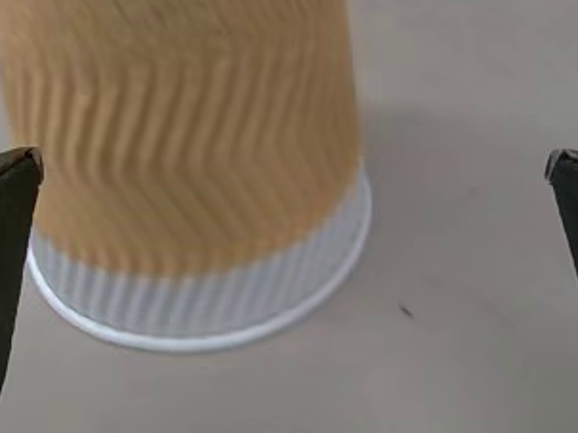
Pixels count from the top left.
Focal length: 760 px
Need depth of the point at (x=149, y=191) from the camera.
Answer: approximately 14 centimeters
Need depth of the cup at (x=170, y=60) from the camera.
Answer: approximately 13 centimeters
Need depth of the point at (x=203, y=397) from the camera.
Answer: approximately 15 centimeters
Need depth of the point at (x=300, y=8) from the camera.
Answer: approximately 13 centimeters
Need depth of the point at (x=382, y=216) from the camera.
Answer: approximately 18 centimeters
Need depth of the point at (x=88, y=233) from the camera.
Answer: approximately 15 centimeters
